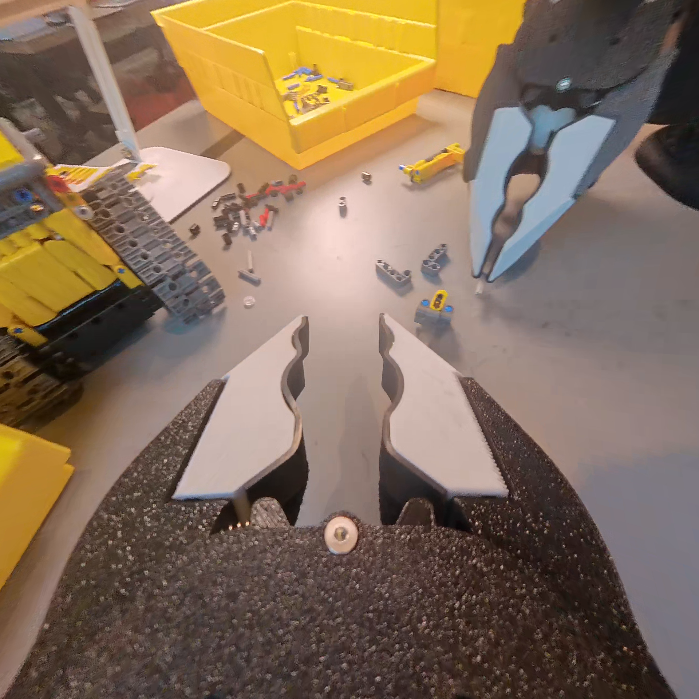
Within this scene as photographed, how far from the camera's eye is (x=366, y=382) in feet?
0.63

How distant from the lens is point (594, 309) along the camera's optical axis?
0.676 feet

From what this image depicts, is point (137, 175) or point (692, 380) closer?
point (692, 380)

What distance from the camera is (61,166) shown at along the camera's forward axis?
39.8 centimetres

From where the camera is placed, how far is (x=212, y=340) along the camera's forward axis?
0.729ft

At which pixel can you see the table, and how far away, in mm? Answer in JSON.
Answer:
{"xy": [529, 378], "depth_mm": 184}

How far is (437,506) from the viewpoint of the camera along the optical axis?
0.06 m

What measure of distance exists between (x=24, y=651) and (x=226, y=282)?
0.767ft

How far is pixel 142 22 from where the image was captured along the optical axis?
4.196 ft

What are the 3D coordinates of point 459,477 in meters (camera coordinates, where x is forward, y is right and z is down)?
(0.066, 0.025, 0.029)

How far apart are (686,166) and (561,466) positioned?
0.973 ft

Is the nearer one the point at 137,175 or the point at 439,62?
the point at 137,175

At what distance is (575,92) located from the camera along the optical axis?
167 mm

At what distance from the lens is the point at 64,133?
1422 mm

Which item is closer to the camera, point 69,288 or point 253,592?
point 253,592

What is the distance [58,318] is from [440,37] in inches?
20.17

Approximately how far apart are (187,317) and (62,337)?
72 mm

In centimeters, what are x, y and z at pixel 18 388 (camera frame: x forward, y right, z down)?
(17.1, -19.3, 2.3)
